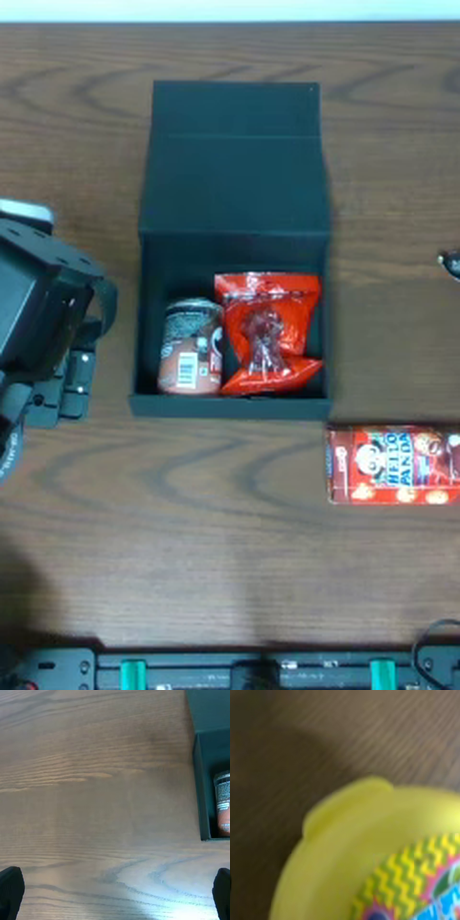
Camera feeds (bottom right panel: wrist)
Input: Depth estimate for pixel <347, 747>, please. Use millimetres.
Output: 135 millimetres
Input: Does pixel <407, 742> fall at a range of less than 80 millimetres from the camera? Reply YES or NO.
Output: NO
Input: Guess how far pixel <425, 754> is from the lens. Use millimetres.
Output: 143 millimetres
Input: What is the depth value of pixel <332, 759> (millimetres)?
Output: 132 millimetres
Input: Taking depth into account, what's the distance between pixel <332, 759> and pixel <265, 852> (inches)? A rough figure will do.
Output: 3 inches
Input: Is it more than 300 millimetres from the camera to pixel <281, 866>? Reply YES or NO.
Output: NO
